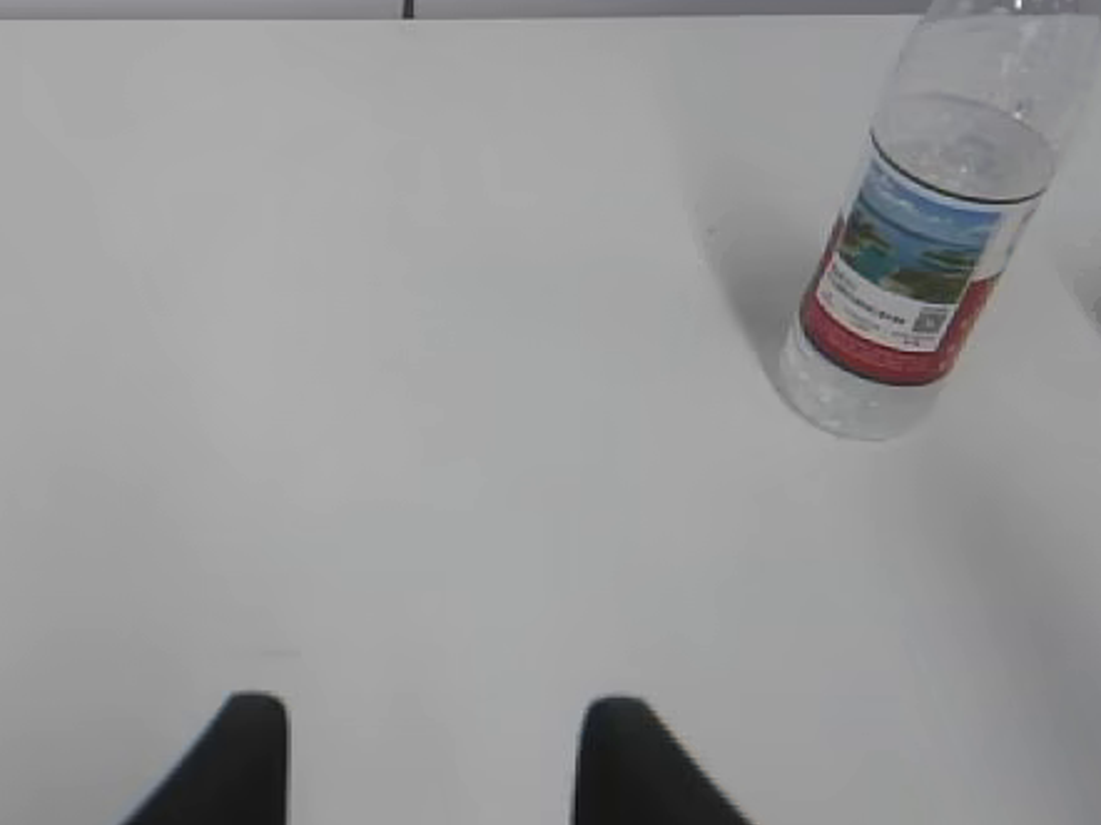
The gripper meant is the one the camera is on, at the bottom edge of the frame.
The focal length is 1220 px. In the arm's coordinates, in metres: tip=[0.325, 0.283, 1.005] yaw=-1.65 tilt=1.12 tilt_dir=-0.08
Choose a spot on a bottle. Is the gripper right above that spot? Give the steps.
Bottle: at (935, 185)
Where the gripper would land: below the picture
Gap right in the picture ≈ 0.166 m
Gap up in the picture ≈ 0.285 m
Picture right, in the arm's axes = (cos(yaw), sin(yaw)) = (cos(-1.65), sin(-1.65)) = (-0.079, -0.997)
Picture up, in the arm's axes = (-sin(yaw), cos(yaw)) = (0.997, -0.079)
Move = gap right × picture right + gap up × picture up = 0.166 × (-0.079, -0.997) + 0.285 × (0.997, -0.079) = (0.271, -0.188) m
Goal = tip + move = (0.325, 0.283) + (0.271, -0.188) = (0.596, 0.095) m
Distance to move = √(0.271² + (-0.188)²) = 0.330 m
Lined up (within 0.02 m)? 0.330 ≥ 0.02, so no
